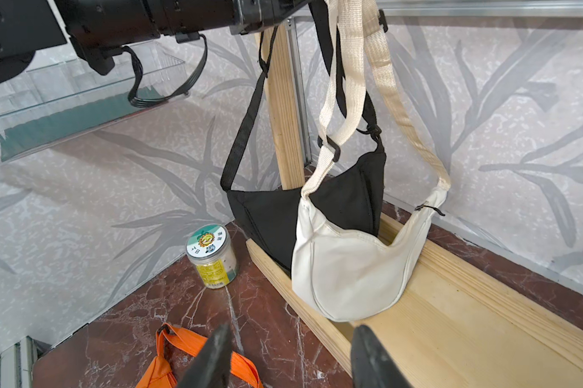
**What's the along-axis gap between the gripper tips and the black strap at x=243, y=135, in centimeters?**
37cm or so.

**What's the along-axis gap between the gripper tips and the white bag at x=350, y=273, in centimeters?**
24cm or so.

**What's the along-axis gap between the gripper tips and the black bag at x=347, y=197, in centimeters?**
36cm or so.

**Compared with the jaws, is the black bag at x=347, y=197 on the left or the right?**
Should be right.

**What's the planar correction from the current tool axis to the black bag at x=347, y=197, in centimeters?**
To line the gripper up with the black bag at x=347, y=197 in its own frame, it should move 10cm to the right and 16cm down.

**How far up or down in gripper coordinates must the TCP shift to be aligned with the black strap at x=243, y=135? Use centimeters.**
The up/down move of the end effector in its own frame that lines it up with the black strap at x=243, y=135 is 7cm down.

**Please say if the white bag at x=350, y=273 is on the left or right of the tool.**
Easy: right.

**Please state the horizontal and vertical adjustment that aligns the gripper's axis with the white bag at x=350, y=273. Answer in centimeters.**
Aligning the claw with the white bag at x=350, y=273 in the gripper's own frame takes 8cm to the right and 21cm down.

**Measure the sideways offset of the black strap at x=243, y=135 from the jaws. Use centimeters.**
For the black strap at x=243, y=135: 8cm to the left.

